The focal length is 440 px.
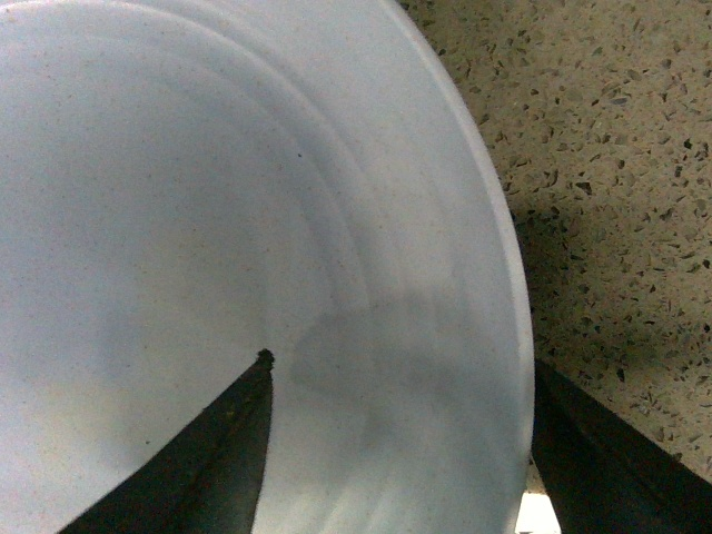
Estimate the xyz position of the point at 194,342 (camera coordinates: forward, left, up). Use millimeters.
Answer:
(108, 40, -17)

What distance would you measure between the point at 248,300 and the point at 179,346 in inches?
0.82

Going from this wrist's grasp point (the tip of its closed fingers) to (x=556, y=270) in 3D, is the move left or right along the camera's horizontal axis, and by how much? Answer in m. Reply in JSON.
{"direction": "right", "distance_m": 0.040}

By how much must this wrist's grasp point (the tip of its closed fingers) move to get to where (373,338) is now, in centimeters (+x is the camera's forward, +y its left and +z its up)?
(0.2, 0.4, 0.7)

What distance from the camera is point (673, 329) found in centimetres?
10.4

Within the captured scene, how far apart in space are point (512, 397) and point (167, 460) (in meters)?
0.058

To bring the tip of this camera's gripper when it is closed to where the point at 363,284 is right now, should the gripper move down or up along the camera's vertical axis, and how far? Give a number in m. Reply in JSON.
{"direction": "up", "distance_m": 0.020}

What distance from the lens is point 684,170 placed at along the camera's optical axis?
103 mm

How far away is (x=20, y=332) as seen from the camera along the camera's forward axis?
0.112 meters

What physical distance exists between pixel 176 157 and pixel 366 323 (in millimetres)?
62

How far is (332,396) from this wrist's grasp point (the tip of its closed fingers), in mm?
16

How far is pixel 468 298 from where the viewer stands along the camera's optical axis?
0.283 ft

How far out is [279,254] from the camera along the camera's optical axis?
0.349 ft

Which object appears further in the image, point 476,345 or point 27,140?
point 27,140

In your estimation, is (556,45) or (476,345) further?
(556,45)

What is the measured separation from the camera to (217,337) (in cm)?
10.8

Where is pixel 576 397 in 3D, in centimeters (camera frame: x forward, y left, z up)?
(8.4, -4.2, -2.4)

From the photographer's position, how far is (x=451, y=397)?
0.091m

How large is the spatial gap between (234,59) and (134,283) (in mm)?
59

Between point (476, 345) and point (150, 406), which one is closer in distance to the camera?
point (476, 345)

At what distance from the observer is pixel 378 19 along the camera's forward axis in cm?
8.3

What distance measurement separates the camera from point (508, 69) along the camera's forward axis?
0.107 meters

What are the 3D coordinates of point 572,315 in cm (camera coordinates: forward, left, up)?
(10.6, -5.2, -1.0)

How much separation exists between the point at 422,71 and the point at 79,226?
90 mm

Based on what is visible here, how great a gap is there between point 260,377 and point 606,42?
111mm
